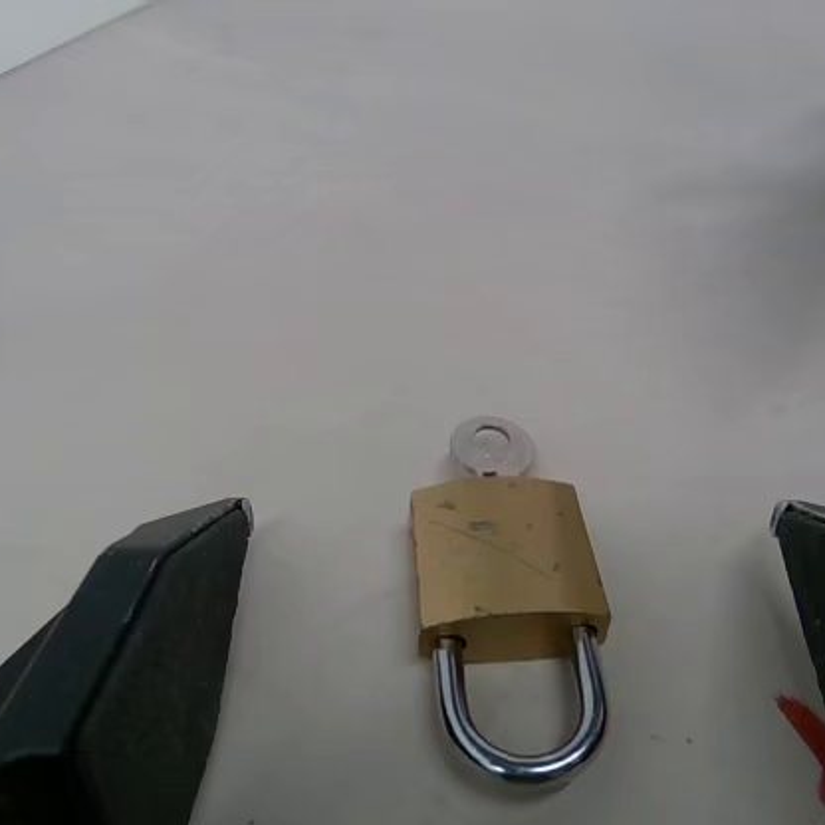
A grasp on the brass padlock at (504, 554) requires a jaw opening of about 2.2 cm.
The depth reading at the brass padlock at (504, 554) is 9.6 cm.
